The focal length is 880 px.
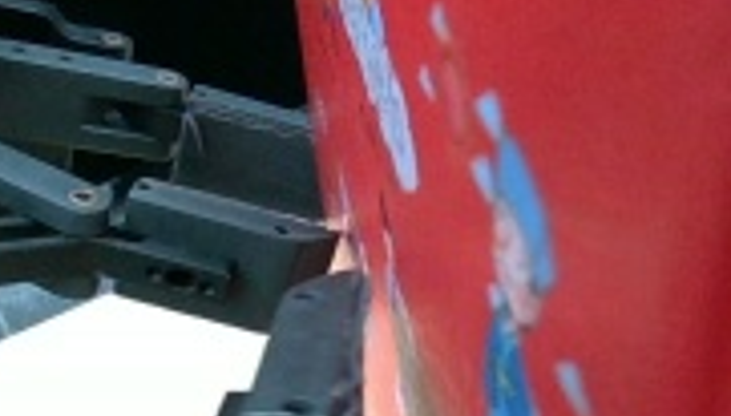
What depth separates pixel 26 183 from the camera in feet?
0.519

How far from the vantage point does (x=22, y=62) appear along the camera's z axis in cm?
20.1

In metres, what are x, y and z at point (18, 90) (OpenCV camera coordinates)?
(-0.078, -0.026, 0.204)

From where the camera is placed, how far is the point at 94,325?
419mm

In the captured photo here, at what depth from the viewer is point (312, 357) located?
0.315ft

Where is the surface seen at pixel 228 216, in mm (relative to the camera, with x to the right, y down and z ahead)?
(-26, 2, 168)

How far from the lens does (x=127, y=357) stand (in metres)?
0.397

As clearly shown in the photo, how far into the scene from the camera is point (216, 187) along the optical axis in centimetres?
21.6

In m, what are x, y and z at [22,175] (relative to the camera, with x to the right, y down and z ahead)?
(-0.061, -0.005, 0.160)

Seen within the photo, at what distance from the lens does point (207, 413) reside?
0.361 meters

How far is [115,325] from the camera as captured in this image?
41.8 centimetres

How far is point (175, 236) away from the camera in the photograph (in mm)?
166
